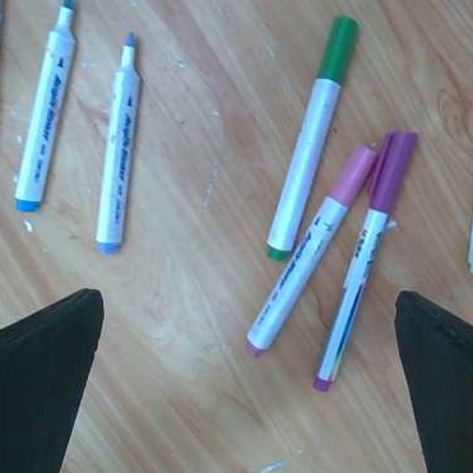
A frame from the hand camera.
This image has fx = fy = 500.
In this image, the purple cap @ (394, 156) sits on the gripper's right.
Relative to the camera, the purple cap @ (394, 156) sits at a depth of 241 mm.
Ignoring sideways offset, the pink cap @ (349, 184) is ahead of the fingertips along the tool axis by 97 mm.
To be level with the green-capped marker @ (343, 31), the gripper must still advance 145 mm.
The off-center distance of the green-capped marker @ (343, 31) from the gripper centerline is 42 mm right.
